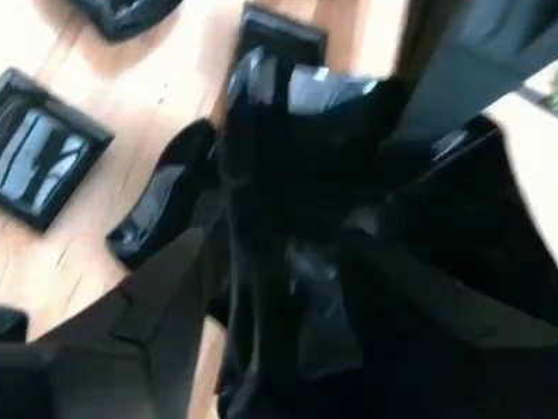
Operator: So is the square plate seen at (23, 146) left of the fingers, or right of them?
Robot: Left for the square plate seen at (23, 146).
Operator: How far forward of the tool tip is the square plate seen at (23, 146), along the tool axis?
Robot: About 119 mm.
